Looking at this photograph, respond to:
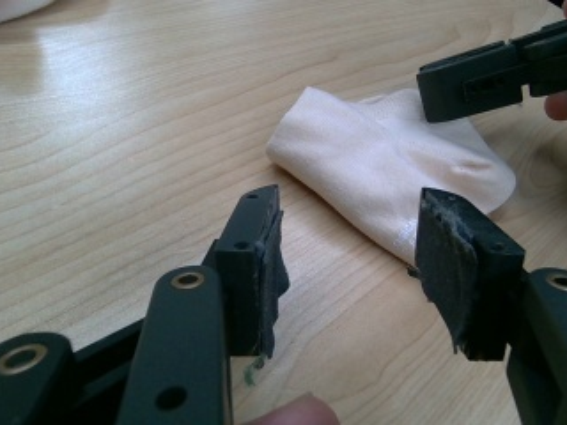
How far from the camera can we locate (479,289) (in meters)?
0.069

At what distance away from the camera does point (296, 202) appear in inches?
6.07

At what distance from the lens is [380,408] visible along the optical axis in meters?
0.112

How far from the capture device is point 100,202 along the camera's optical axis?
137mm

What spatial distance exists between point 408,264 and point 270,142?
0.239ft

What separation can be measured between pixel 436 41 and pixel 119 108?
224 millimetres

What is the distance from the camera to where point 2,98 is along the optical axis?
158 millimetres

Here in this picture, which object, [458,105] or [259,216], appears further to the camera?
[458,105]

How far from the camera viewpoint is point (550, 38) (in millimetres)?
142

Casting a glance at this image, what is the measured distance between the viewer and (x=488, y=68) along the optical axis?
15.1cm

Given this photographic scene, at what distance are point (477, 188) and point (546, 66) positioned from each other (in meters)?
0.054

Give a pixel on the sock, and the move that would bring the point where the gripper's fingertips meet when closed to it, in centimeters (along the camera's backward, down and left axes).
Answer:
(388,163), offset (-3.6, -2.7, -2.3)

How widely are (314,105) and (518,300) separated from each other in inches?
4.45

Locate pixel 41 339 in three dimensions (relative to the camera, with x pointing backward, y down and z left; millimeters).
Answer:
(-60, 19, 36)

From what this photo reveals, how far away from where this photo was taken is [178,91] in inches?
7.13

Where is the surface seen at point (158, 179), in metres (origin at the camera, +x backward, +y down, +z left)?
(-0.148, -0.012, 0.047)

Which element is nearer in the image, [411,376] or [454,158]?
[411,376]

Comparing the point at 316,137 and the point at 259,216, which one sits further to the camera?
the point at 316,137
